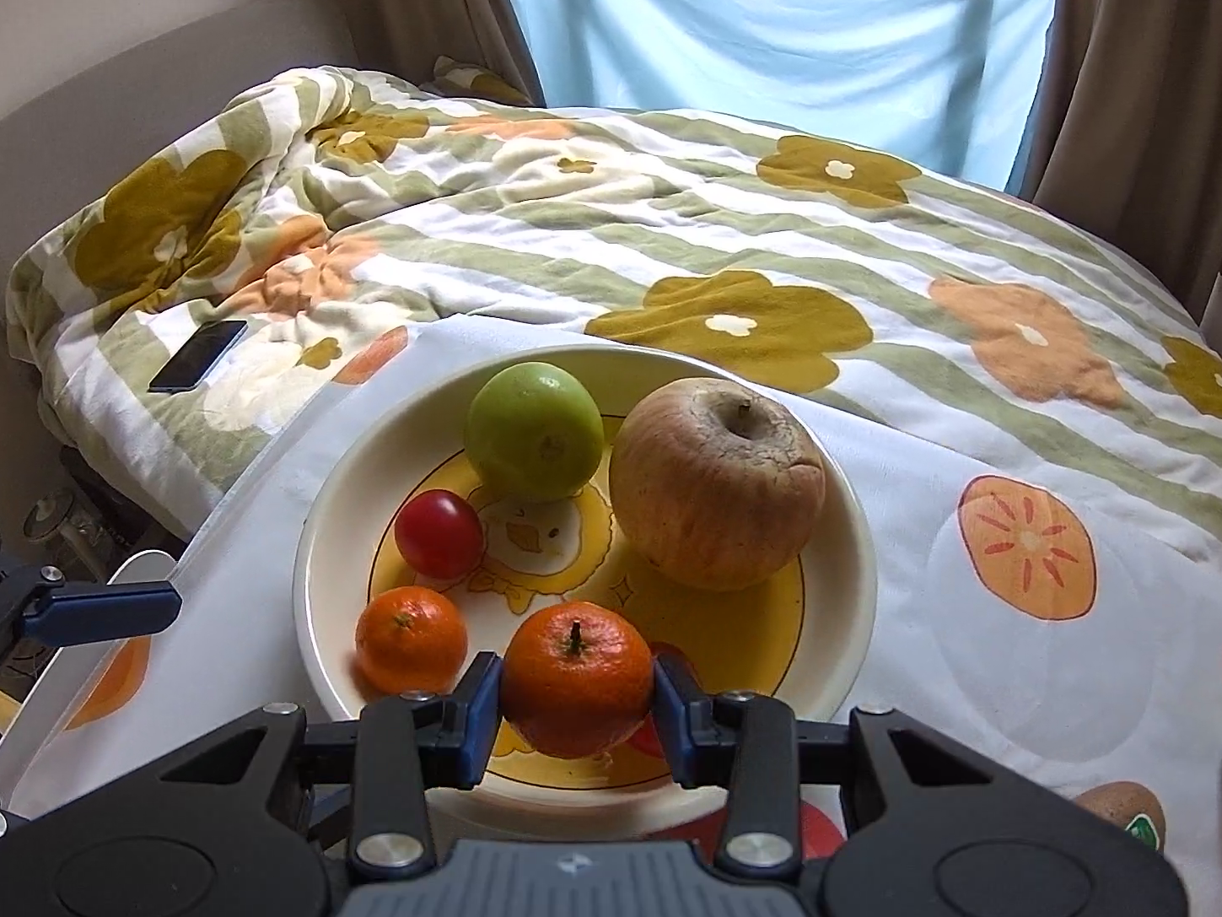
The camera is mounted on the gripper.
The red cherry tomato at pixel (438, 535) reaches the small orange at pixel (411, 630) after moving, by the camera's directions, 0.2 cm left, 2.8 cm down and 3.2 cm back.
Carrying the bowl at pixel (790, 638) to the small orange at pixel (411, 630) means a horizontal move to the left in the frame.
